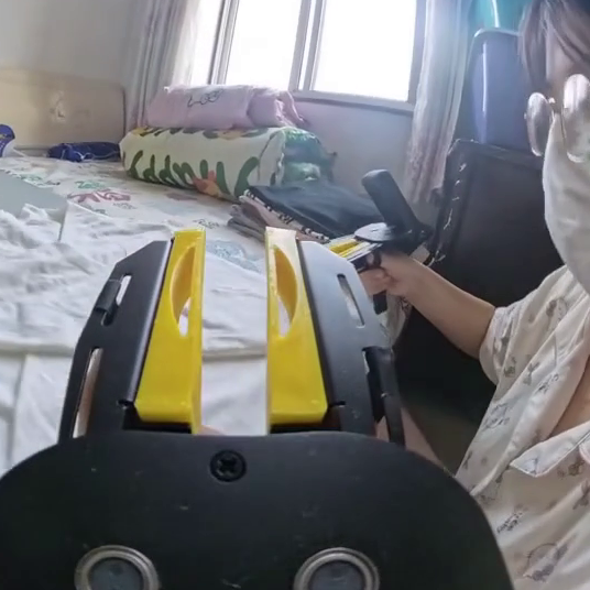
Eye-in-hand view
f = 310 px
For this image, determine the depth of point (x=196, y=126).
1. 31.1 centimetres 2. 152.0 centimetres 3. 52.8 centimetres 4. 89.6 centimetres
2. 152.0 centimetres
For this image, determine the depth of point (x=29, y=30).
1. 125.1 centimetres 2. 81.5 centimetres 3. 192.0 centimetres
1. 125.1 centimetres
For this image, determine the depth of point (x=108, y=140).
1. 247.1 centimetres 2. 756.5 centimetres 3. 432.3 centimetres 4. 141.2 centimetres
1. 247.1 centimetres
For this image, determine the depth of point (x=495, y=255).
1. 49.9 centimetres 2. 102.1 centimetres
2. 102.1 centimetres
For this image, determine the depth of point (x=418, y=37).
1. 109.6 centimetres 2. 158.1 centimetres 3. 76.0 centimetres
2. 158.1 centimetres
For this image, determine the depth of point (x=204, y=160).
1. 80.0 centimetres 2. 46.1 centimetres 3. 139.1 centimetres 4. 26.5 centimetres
3. 139.1 centimetres
